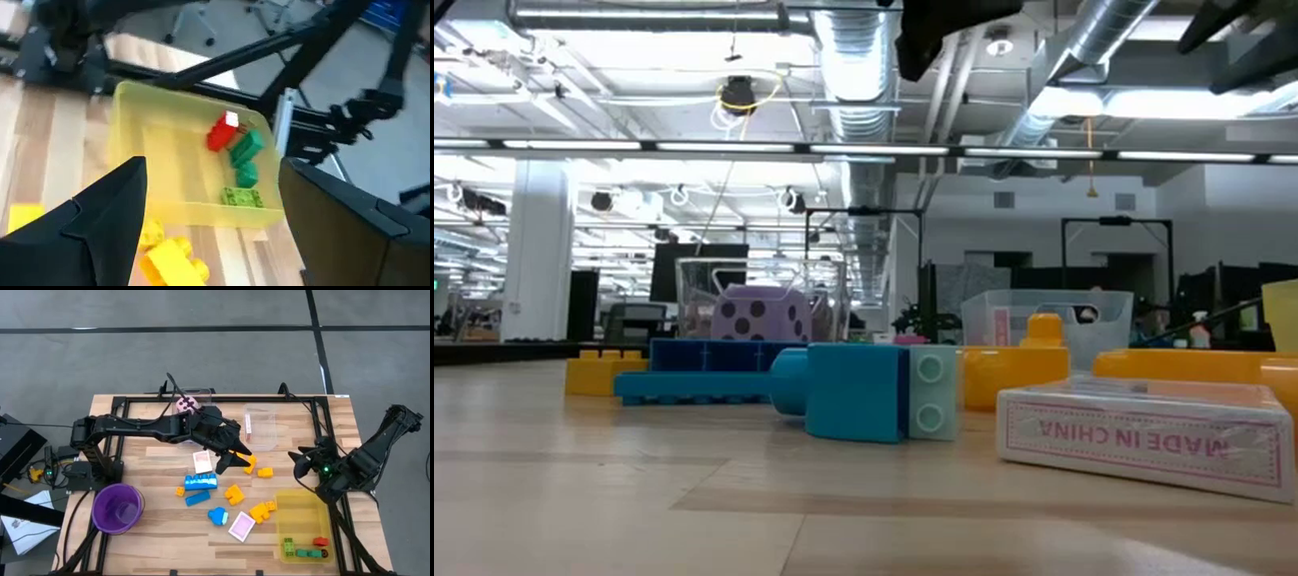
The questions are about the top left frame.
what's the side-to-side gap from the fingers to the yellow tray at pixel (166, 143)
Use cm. 4.4 cm to the left.
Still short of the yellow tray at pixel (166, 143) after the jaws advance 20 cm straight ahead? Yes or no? Yes.
